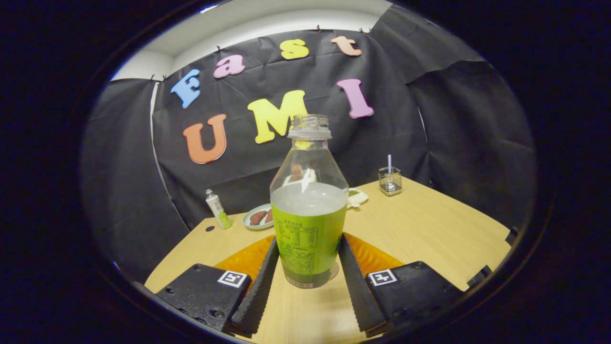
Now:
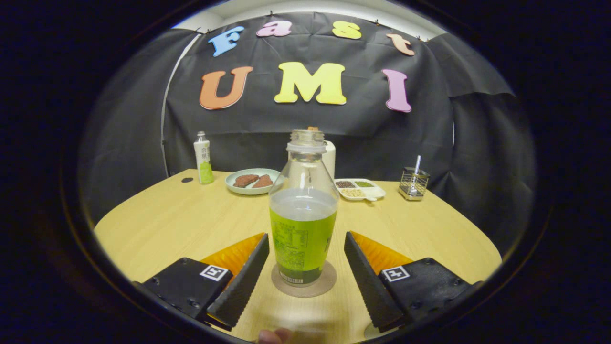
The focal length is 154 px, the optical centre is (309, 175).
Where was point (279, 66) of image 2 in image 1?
[248, 107]
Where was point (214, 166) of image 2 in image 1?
[228, 212]
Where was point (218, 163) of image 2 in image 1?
[230, 208]
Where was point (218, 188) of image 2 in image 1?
[238, 229]
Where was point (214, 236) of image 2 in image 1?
hidden
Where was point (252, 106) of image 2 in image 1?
[238, 151]
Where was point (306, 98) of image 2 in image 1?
[282, 133]
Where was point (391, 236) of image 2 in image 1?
[378, 231]
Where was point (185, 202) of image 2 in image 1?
[221, 246]
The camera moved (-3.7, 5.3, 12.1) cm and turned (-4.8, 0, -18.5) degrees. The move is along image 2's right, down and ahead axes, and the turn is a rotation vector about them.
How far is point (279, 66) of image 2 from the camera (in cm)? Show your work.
Same point in image 1: (248, 107)
Lens distortion: too large to triangulate
Estimated depth ≈ 57.1 cm
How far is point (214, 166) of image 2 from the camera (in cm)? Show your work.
Same point in image 1: (228, 212)
Lens distortion: too large to triangulate
Estimated depth ≈ 69.0 cm
